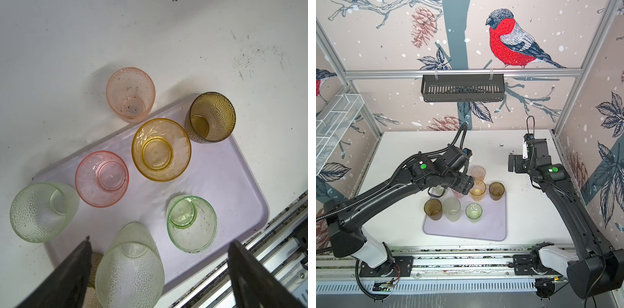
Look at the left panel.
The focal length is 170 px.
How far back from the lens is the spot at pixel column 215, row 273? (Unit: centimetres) 33.4 cm
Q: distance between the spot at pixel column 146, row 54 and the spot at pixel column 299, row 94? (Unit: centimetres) 33.4 cm
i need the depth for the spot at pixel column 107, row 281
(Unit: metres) 0.202 m
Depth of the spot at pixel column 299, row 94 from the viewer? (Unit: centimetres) 35.9 cm
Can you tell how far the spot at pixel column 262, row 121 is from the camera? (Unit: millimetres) 350 mm
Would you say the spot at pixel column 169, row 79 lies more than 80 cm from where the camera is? no
